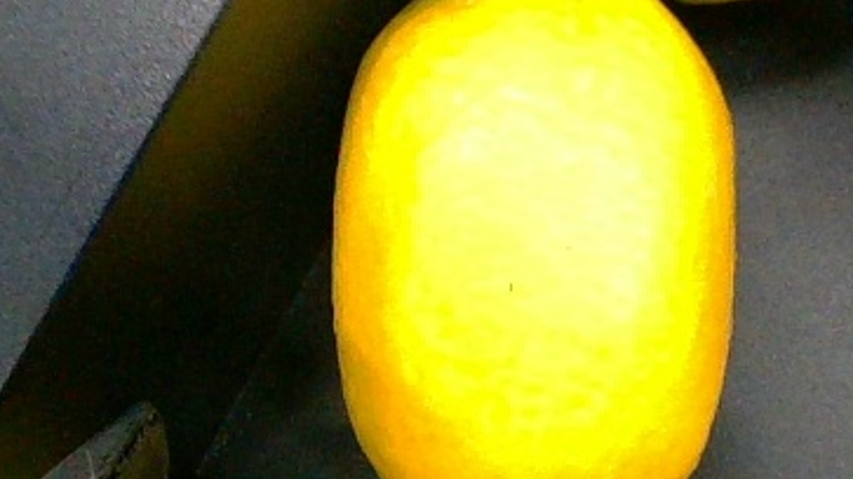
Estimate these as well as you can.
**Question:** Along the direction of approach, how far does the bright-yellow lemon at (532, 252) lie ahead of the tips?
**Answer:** 0.4 in

